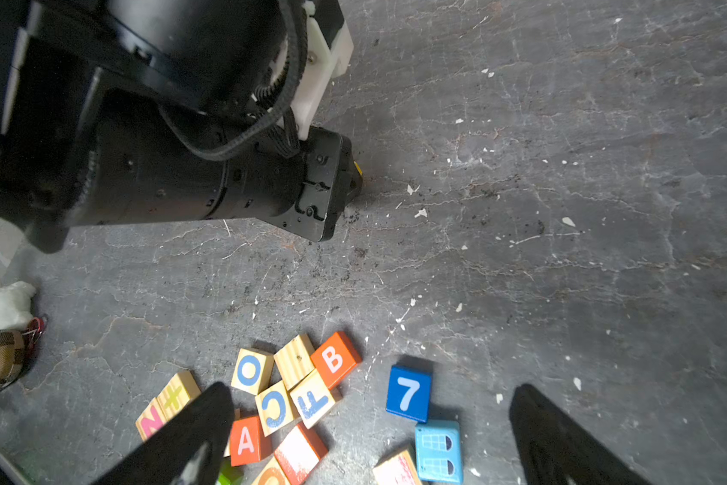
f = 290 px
Prompt: If the goal is to widen the gap to the blue cube at 438,435, should the gripper travel up or down in the image?
Options: up | down
Response: up

Prompt: From the camera's view, does the blue cube at 438,435 sit to the right or to the left of the plain wooden block at 292,358?
Options: right | left
Response: right

Prompt: Quick check: if the gripper pushes 4.3 centimetres straight ahead, do the fingertips go beyond the plain wooden block at 292,358?
Options: Yes | No
Response: No

Prompt: Is the blue cube at 438,435 down or up from the plain wooden block at 292,358 as it appears in the image?
Options: down | up
Response: down

